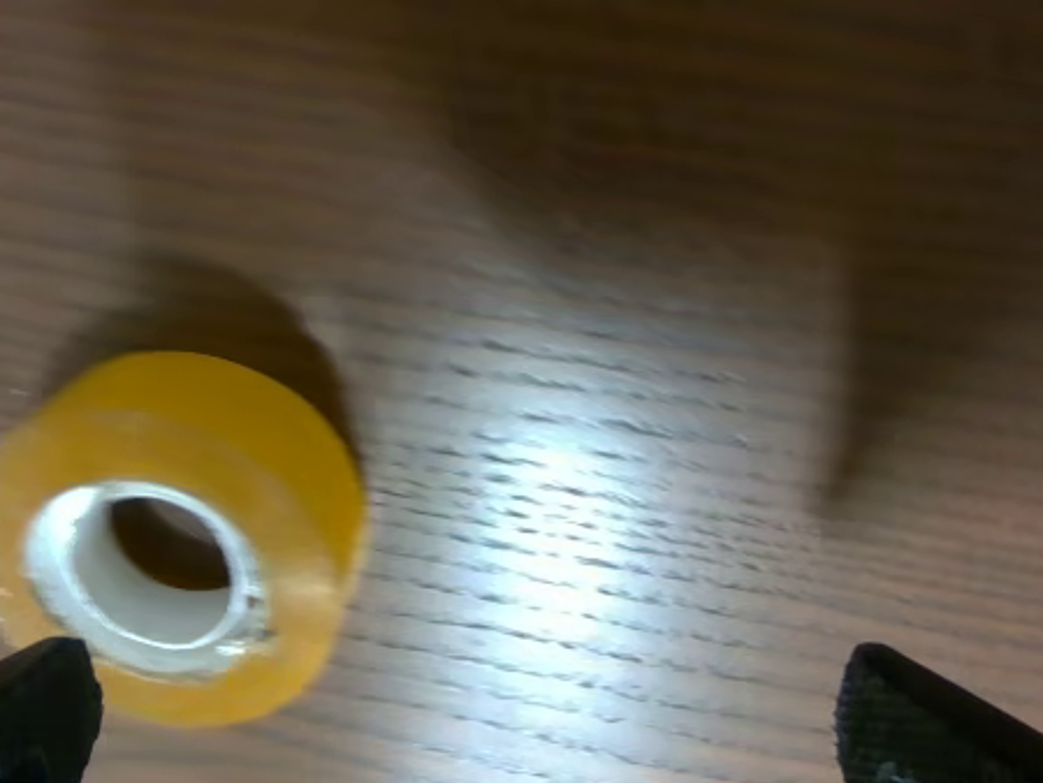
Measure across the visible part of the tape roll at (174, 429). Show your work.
Real size ~ 4.9 cm
Edge pixels: (15, 431), (334, 633)
Apparent size = sqrt((334 - 15)**2 + (633 - 431)**2) = 378 px
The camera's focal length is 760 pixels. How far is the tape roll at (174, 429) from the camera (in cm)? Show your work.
Distance = focal length * real size / apparent size = 760 * 4.9 / 378 = 9.9 cm
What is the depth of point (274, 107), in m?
0.089
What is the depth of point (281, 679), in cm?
10.6
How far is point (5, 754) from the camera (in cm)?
8.2
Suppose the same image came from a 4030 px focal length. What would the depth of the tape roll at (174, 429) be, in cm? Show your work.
Distance = focal length * real size / apparent size = 4030 * 4.9 / 378 = 52.2 cm
